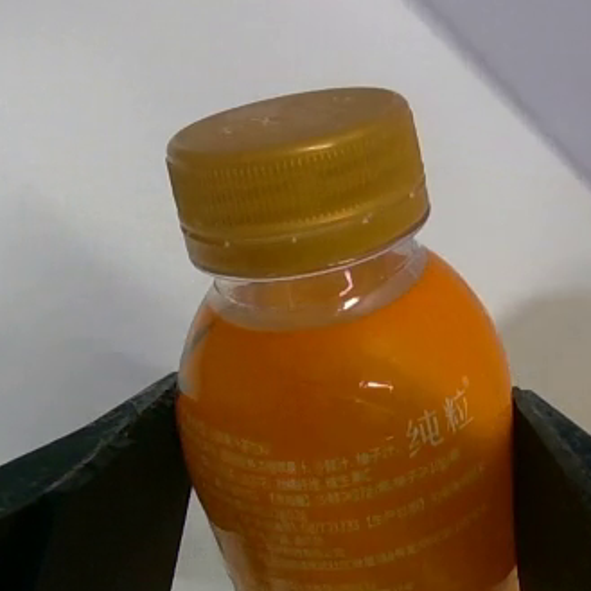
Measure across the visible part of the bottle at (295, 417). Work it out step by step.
Physical size: about 5.7 cm
Edge pixels: (178, 424), (510, 405)
Apparent size = sqrt((510 - 178)^2 + (424 - 405)^2) = 333 px
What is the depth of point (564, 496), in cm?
9.9
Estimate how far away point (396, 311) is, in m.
0.11
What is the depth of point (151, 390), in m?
0.13
